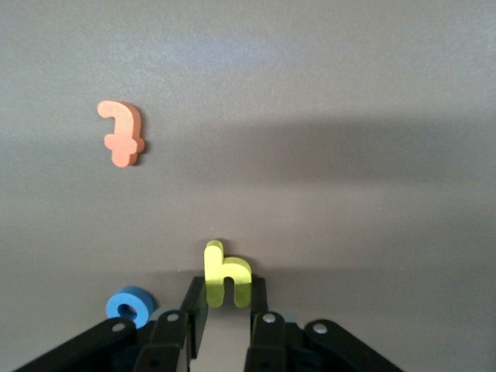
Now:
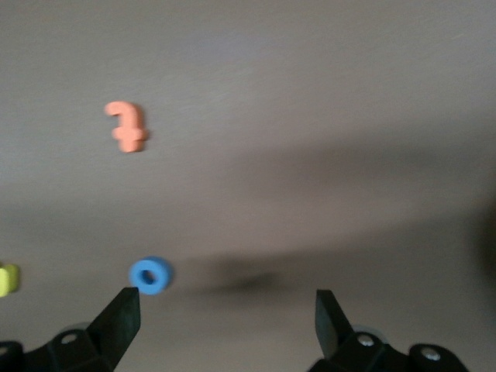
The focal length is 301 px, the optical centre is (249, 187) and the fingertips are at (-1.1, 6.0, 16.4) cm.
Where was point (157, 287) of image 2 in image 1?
[139, 320]
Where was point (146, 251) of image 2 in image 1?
[127, 282]
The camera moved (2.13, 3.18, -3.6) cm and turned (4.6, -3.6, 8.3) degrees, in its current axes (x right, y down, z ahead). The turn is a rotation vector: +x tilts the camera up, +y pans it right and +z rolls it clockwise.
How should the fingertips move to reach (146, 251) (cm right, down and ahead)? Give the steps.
Same point in image 1: (127, 282)
Lens distortion: small
Corrected for the turn = (127, 282) rotated by (-4.6, 3.6, -8.3) degrees = (162, 322)
Parallax in y = 322 - 251 = 71 px
Pixels from centre = 322 - 187 = 135 px
Depth = (focal length * move down - pixels from centre * move ahead) / parallax = (301 * 3.18 - 135 * (-3.6)) / 71 = (957.18 - (-486)) / 71 = 1443.18 / 71 = 20.3 cm
Right of the camera = (x - centre x) * depth / focal length = (146 - 249) * 20.3 / 301 = -6.9 cm
Down from the camera = (y - centre y) * depth / focal length = (251 - 187) * 20.3 / 301 = 4.3 cm
From the fingertips = (right, down, depth) - fingertips = (-6.9, 4.3, 20.3) - (-1.1, 6.0, 16.4) = (-5.8, -1.7, 3.9) cm
Would the fingertips close on that exact spot? no
